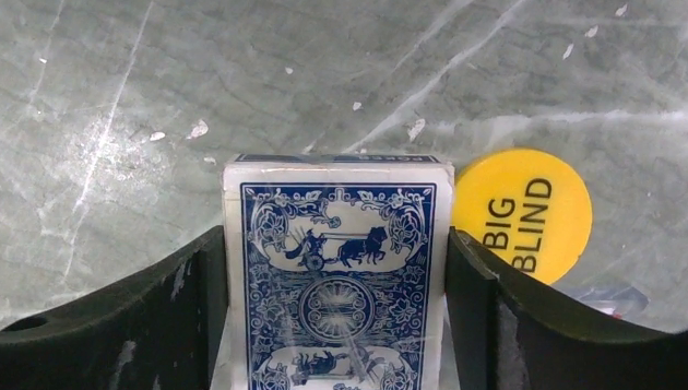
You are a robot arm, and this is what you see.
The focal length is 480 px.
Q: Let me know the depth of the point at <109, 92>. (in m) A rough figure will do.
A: Seen from the camera, the point at <109, 92> lies at a depth of 0.14 metres.
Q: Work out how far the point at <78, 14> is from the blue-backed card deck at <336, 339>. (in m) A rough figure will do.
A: The Euclidean distance from the point at <78, 14> to the blue-backed card deck at <336, 339> measures 0.12 metres.
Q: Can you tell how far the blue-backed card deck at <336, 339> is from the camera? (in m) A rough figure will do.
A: The camera is separated from the blue-backed card deck at <336, 339> by 0.14 metres.
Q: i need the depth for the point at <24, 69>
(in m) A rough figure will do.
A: In camera coordinates, the point at <24, 69> has a depth of 0.14 metres.
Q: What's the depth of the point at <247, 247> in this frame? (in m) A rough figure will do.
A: From the lens, the point at <247, 247> is about 0.13 metres away.
